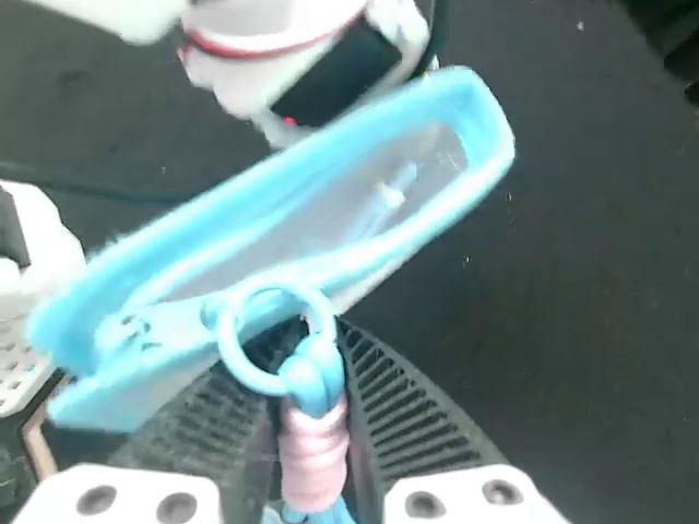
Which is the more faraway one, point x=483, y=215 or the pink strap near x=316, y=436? point x=483, y=215
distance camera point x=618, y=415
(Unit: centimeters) 33.5cm
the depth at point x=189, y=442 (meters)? 0.090m
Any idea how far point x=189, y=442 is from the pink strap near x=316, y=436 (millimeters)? 29mm
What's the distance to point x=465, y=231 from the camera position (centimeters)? 34.3cm
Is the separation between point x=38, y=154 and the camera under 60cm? yes
